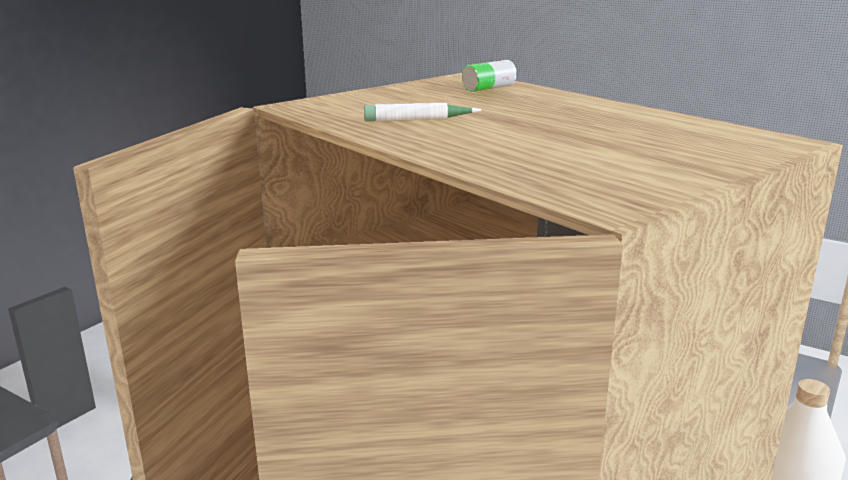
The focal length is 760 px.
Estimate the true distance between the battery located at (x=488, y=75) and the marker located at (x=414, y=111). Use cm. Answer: 14.1 centimeters
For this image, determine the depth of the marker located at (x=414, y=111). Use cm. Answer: 63.2 centimeters
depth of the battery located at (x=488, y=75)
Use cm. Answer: 74.1 centimeters
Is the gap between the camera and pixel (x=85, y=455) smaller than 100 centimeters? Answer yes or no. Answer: no
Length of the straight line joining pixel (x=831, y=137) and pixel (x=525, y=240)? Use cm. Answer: 302.7 centimeters
